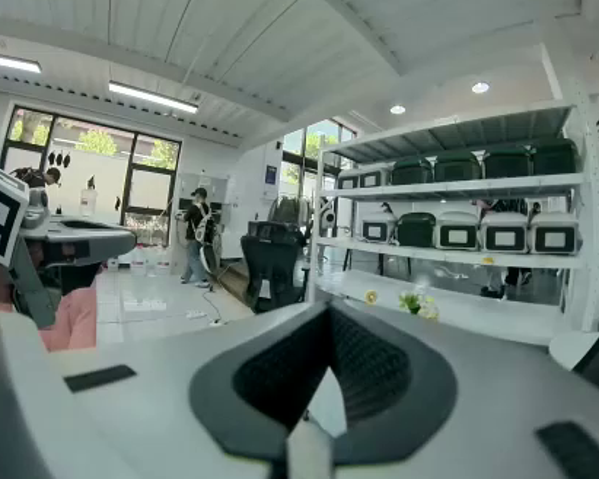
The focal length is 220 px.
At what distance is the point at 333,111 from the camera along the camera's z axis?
8.302 feet

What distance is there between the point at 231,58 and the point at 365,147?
1.781m

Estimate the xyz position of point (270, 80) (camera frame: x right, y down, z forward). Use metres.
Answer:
(-0.416, -1.929, 2.262)

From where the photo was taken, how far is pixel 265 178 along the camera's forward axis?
5.015 meters

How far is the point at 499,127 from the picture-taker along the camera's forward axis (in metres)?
0.962

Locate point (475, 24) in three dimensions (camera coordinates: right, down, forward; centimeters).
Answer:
(143.4, -170.7, 88.7)

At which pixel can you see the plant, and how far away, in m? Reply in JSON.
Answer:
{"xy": [414, 302], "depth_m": 1.025}

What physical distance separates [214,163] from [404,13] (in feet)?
13.562

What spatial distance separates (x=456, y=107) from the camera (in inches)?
138.70

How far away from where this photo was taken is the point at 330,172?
6553 millimetres

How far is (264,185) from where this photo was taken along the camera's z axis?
5002 millimetres

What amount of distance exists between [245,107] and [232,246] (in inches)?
112.18

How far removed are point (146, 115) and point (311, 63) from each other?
3322 mm

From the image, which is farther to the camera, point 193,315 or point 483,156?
point 193,315

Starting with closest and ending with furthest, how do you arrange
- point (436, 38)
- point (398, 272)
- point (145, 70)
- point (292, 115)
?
point (436, 38) < point (145, 70) < point (292, 115) < point (398, 272)

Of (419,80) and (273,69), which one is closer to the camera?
(419,80)

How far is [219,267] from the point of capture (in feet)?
13.652

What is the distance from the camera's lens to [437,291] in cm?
159.9
